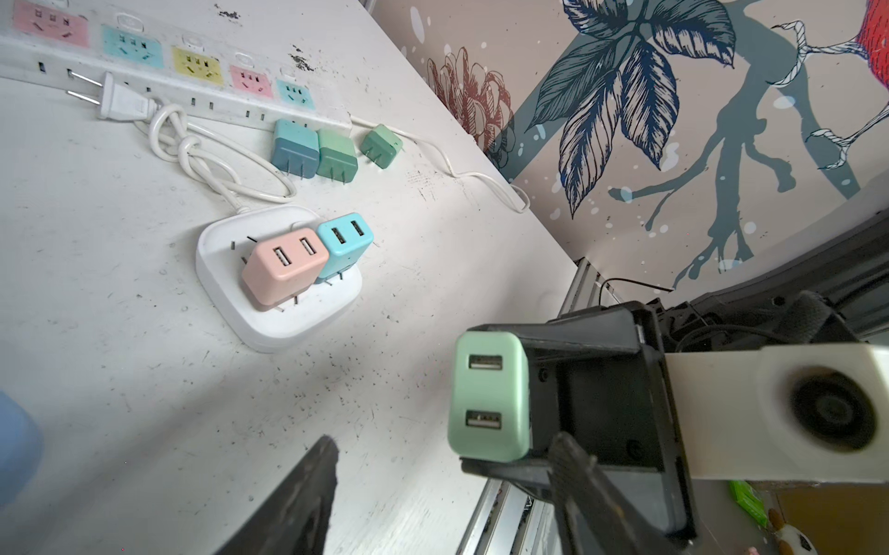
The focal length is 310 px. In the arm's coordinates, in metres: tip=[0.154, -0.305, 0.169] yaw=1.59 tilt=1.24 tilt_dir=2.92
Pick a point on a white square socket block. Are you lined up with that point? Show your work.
White square socket block: pixel (269, 331)
Spot straight below the gripper: (295, 506)
Gap right in the picture ≈ -0.048 m
Gap up in the picture ≈ 0.084 m
Picture right, in the arm's axes = (cos(yaw), sin(yaw)) = (cos(1.59), sin(1.59)) = (-0.019, 1.000)
Picture up, in the arm's axes = (-sin(yaw), cos(yaw)) = (-1.000, -0.019)
Move = gap right × picture right + gap up × picture up = -0.048 × (-0.019, 1.000) + 0.084 × (-1.000, -0.019) = (-0.083, -0.050) m
New position = tip + move = (0.154, -0.305) + (-0.083, -0.050) = (0.071, -0.355) m
Length of the move = √((-0.083)² + (-0.050)²) = 0.097 m
Lined up (within 0.02 m)? 0.097 ≥ 0.02, so no
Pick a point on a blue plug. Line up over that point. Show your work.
Blue plug: pixel (343, 243)
Spot straight below the gripper: (295, 506)
Gap right in the picture ≈ -0.026 m (measured in the arm's xy plane; from this camera angle, the point appears right of the landing spot)
Gap up in the picture ≈ 0.133 m
Picture right, in the arm's axes = (cos(yaw), sin(yaw)) = (cos(1.59), sin(1.59)) = (-0.019, 1.000)
Picture up, in the arm's axes = (-sin(yaw), cos(yaw)) = (-1.000, -0.019)
Move = gap right × picture right + gap up × picture up = -0.026 × (-0.019, 1.000) + 0.133 × (-1.000, -0.019) = (-0.133, -0.029) m
New position = tip + move = (0.154, -0.305) + (-0.133, -0.029) = (0.021, -0.334) m
Length of the move = √((-0.133)² + (-0.029)²) = 0.136 m
Lined up to begin with (within 0.02 m)? 0.136 ≥ 0.02, so no
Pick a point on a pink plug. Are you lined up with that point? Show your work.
Pink plug: pixel (281, 269)
Spot straight below the gripper: (295, 506)
Gap right in the picture ≈ -0.057 m
Gap up in the picture ≈ 0.097 m
Picture right, in the arm's axes = (cos(yaw), sin(yaw)) = (cos(1.59), sin(1.59)) = (-0.019, 1.000)
Picture up, in the arm's axes = (-sin(yaw), cos(yaw)) = (-1.000, -0.019)
Move = gap right × picture right + gap up × picture up = -0.057 × (-0.019, 1.000) + 0.097 × (-1.000, -0.019) = (-0.096, -0.059) m
New position = tip + move = (0.154, -0.305) + (-0.096, -0.059) = (0.058, -0.364) m
Length of the move = √((-0.096)² + (-0.059)²) = 0.113 m
Lined up (within 0.02 m)? 0.113 ≥ 0.02, so no
